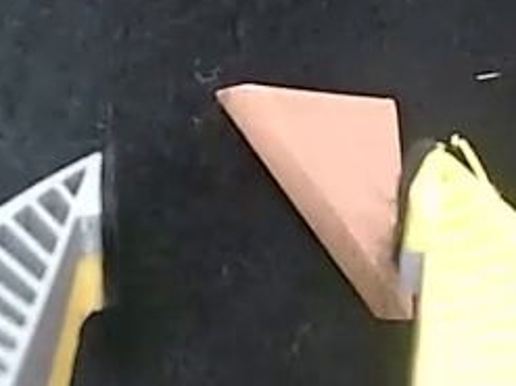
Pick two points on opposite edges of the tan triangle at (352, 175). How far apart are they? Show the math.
Real size ≈ 2.2 cm
Opposite edges: (299, 214), (400, 141)
Size in the image = √((400 - 299)² + (214 - 141)²) = 125 px
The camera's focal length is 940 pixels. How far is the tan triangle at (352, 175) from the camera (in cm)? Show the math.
Distance = focal length × real size / size in the image = 940 × 2.2 / 125 = 16.5 cm
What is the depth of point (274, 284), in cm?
16.9
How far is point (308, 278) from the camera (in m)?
0.169
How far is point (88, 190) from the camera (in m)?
0.126
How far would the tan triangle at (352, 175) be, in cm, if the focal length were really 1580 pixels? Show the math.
Distance = focal length × real size / size in the image = 1580 × 2.2 / 125 = 27.8 cm
